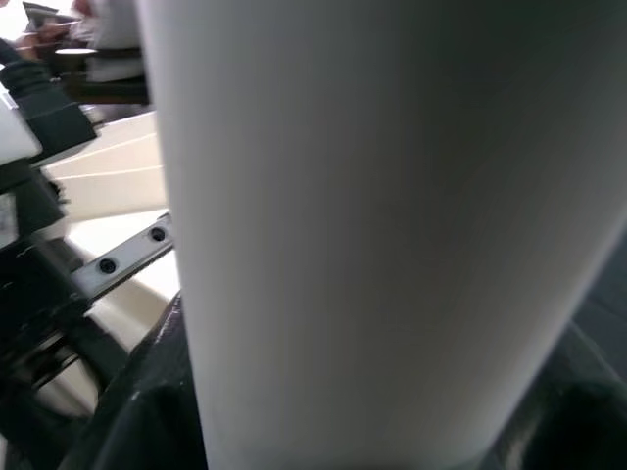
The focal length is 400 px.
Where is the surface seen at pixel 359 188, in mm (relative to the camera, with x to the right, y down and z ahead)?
(5, -5, 46)

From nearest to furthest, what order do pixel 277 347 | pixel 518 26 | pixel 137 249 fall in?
pixel 518 26 → pixel 277 347 → pixel 137 249

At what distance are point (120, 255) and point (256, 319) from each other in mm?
85

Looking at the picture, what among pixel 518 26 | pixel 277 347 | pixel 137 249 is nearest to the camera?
pixel 518 26

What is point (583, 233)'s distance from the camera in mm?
51

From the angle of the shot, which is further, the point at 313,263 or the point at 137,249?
the point at 137,249

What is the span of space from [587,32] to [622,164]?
1.7 cm

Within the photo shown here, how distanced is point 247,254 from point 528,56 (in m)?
0.04

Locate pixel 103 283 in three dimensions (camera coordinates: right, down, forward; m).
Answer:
(-0.063, 0.016, 0.116)

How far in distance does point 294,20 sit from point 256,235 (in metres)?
0.03

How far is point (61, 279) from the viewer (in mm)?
122

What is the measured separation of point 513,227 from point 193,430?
2.16 inches

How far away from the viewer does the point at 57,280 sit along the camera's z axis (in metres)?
0.12

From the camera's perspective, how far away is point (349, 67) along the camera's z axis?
0.04 meters

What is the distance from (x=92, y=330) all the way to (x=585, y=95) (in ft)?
0.46

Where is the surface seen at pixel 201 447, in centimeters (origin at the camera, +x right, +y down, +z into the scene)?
(-1.8, 3.4, 6.1)

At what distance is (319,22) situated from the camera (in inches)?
1.55

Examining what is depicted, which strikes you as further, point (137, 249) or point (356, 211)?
point (137, 249)

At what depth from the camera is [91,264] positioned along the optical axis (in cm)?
12.7

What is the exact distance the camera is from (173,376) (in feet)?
0.20

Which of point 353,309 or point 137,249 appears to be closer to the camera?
point 353,309

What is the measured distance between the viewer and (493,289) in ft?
0.17

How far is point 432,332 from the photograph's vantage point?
0.175 ft
